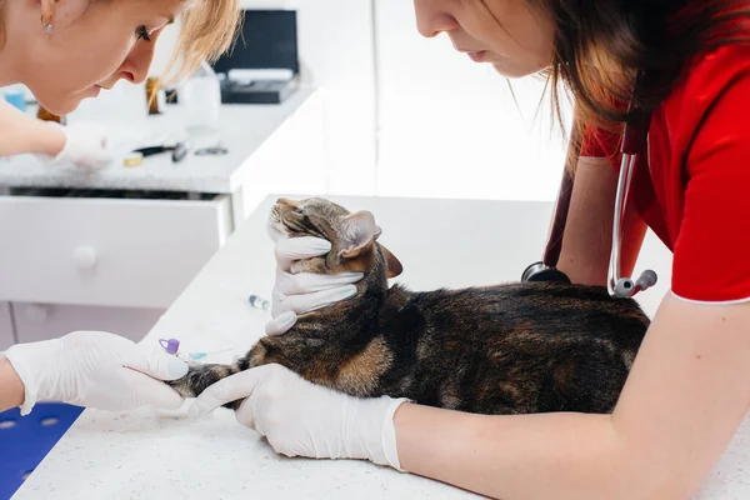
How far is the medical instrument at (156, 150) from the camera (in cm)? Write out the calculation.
Edge pixels: (133, 152), (187, 146)
True size ≈ 15.4 cm
Size in pixels = √((187 - 133)² + (152 - 146)²) = 54 px
Focal length ≈ 780 px
Distance = focal length × true size / size in pixels = 780 × 15.4 / 54 = 222.4 cm
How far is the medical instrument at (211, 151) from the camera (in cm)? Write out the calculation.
Edge pixels: (194, 152), (228, 151)
True size ≈ 9.7 cm
Size in pixels = √((228 - 194)² + (152 - 151)²) = 34 px
Distance = focal length × true size / size in pixels = 780 × 9.7 / 34 = 222.5 cm
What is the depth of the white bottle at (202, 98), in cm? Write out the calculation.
Edge pixels: (202, 63), (207, 134)
True size ≈ 22.3 cm
Size in pixels = √((207 - 202)² + (134 - 63)²) = 71 px
Distance = focal length × true size / size in pixels = 780 × 22.3 / 71 = 245.0 cm
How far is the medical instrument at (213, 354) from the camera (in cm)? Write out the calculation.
Edge pixels: (188, 356), (233, 350)
True size ≈ 6.8 cm
Size in pixels = √((233 - 188)² + (356 - 350)²) = 45 px
Distance = focal length × true size / size in pixels = 780 × 6.8 / 45 = 117.9 cm
